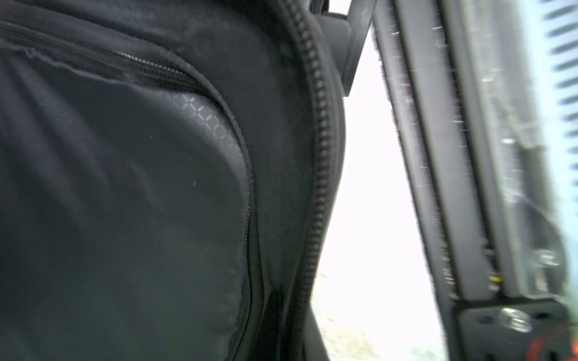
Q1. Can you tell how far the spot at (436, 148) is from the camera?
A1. Roughly 16.2 centimetres

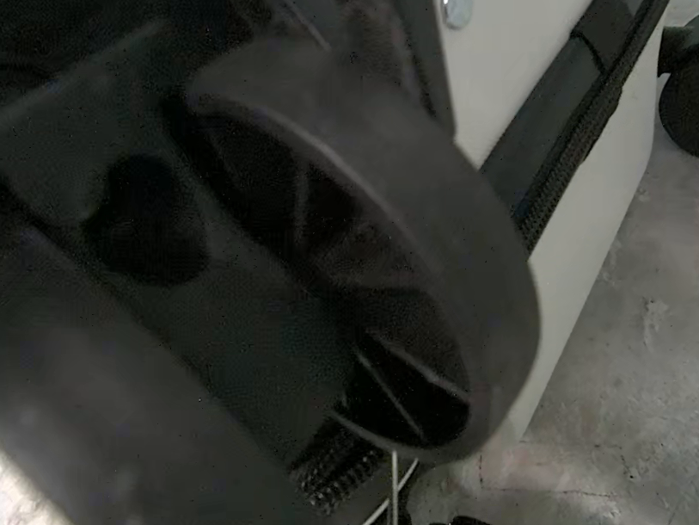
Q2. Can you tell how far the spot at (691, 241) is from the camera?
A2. Roughly 26.2 centimetres

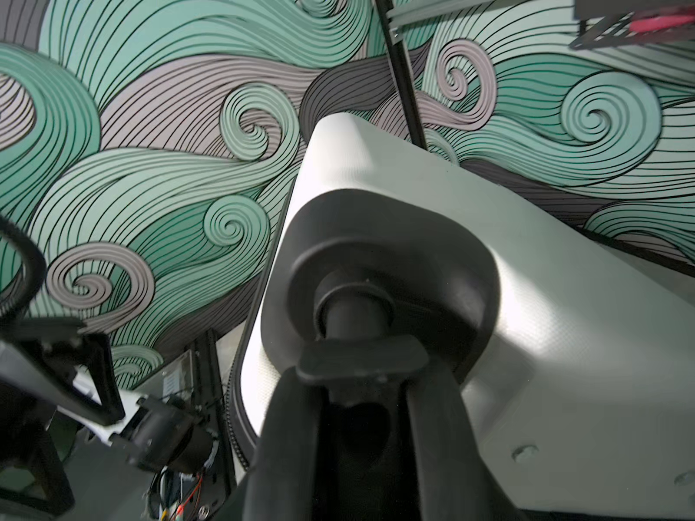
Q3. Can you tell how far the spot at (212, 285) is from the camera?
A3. Roughly 72.7 centimetres

